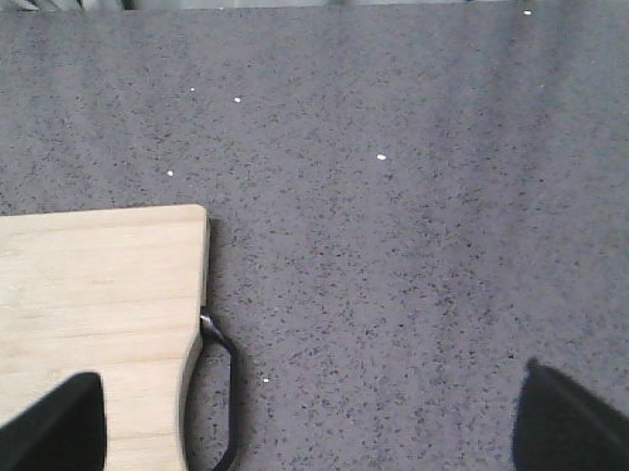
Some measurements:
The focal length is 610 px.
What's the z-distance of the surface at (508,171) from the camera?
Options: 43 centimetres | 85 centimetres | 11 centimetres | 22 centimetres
43 centimetres

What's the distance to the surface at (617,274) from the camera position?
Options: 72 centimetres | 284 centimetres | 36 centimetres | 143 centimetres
36 centimetres

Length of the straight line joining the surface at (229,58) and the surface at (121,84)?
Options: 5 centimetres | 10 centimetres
10 centimetres

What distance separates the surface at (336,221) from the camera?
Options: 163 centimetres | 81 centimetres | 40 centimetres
40 centimetres

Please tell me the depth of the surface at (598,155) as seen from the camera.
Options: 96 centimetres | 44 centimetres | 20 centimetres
44 centimetres

